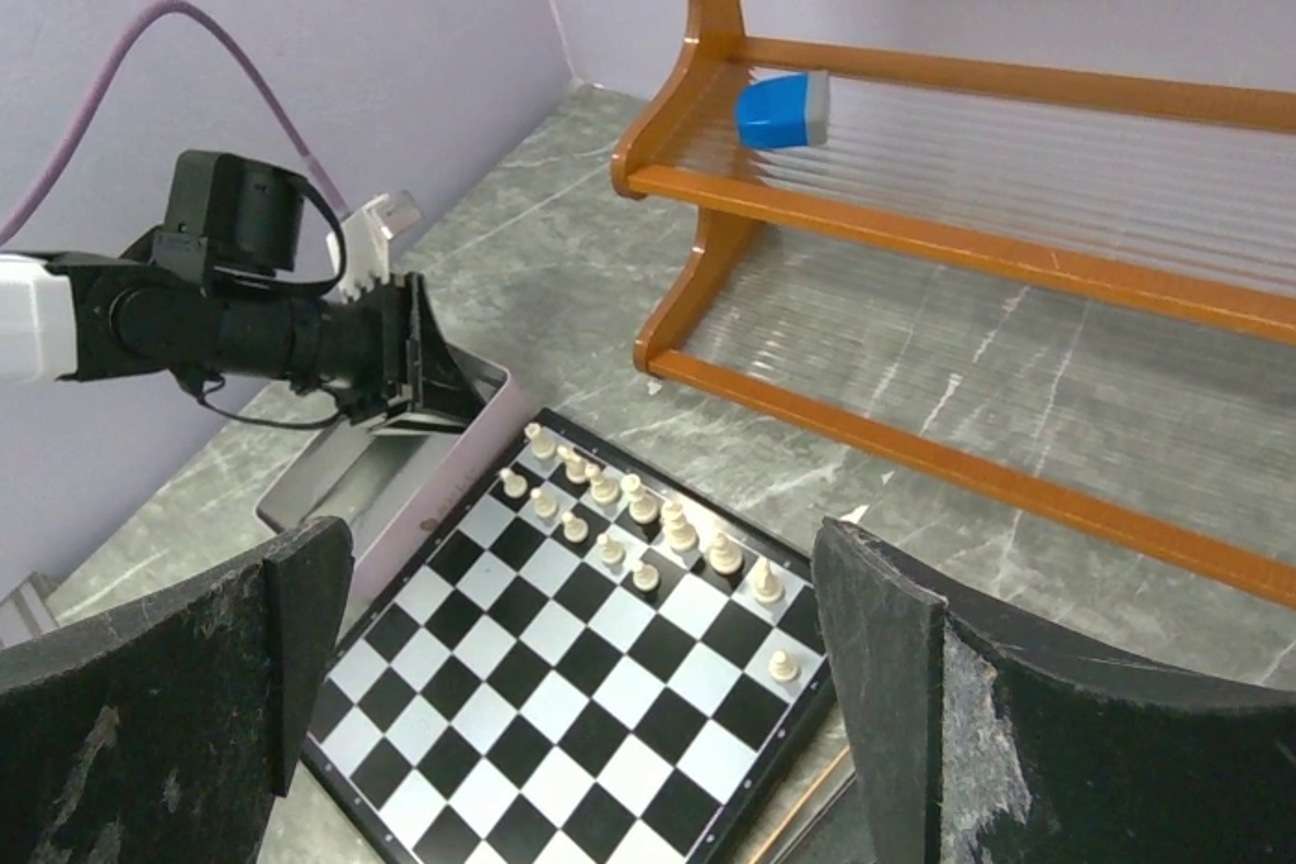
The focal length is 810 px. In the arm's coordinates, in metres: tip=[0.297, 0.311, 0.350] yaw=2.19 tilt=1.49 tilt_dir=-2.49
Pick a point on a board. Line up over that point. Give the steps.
Board: pixel (560, 731)
Where the gripper would land: (781, 840)
Offset right in the image ≈ -0.118 m
Offset up in the image ≈ 0.060 m
Image right, in the arm's axes = (cos(yaw), sin(yaw)) = (cos(2.19), sin(2.19)) = (-0.580, 0.814)
Image up, in the arm's axes = (-sin(yaw), cos(yaw)) = (-0.814, -0.580)
Move = offset right · image right + offset up · image up = -0.118 · (-0.580, 0.814) + 0.060 · (-0.814, -0.580) = (0.020, -0.131) m
Target = tip + move = (0.297, 0.311) + (0.020, -0.131) = (0.317, 0.180) m
Length of the move = √(0.020² + (-0.131)²) = 0.133 m
Lined up to begin with (within 0.02 m)? 0.133 ≥ 0.02, so no
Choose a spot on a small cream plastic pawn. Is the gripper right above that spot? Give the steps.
Small cream plastic pawn: pixel (784, 666)
Where the gripper would land: (781, 840)
Offset right in the image ≈ 0.013 m
Offset up in the image ≈ 0.084 m
Image right, in the arm's axes = (cos(yaw), sin(yaw)) = (cos(2.19), sin(2.19)) = (-0.580, 0.814)
Image up, in the arm's axes = (-sin(yaw), cos(yaw)) = (-0.814, -0.580)
Move = offset right · image right + offset up · image up = 0.013 · (-0.580, 0.814) + 0.084 · (-0.814, -0.580) = (-0.076, -0.038) m
Target = tip + move = (0.297, 0.311) + (-0.076, -0.038) = (0.221, 0.273) m
Length of the move = √((-0.076)² + (-0.038)²) = 0.085 m
Lined up (within 0.02 m)? 0.085 ≥ 0.02, so no
